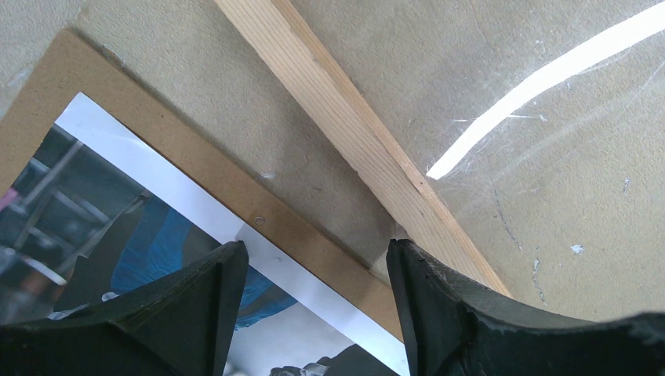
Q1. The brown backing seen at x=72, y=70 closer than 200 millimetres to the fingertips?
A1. yes

